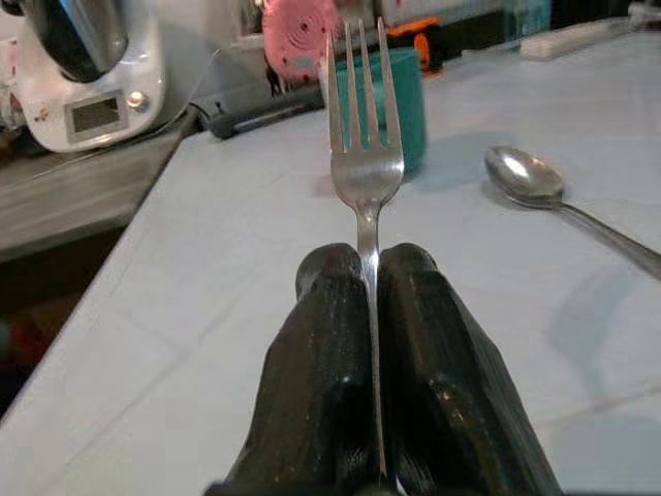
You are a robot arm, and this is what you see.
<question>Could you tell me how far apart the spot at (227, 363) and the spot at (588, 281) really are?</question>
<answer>Around 7 inches.</answer>
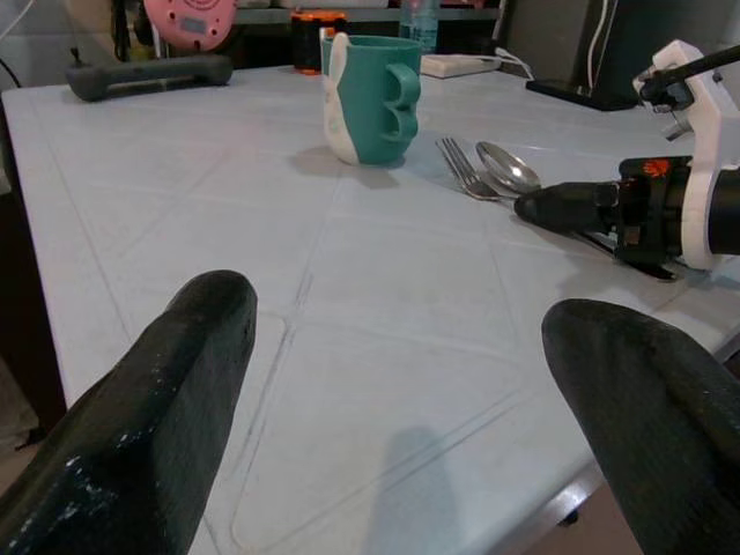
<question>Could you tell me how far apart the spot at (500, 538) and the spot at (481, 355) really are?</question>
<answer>Around 3 inches.</answer>
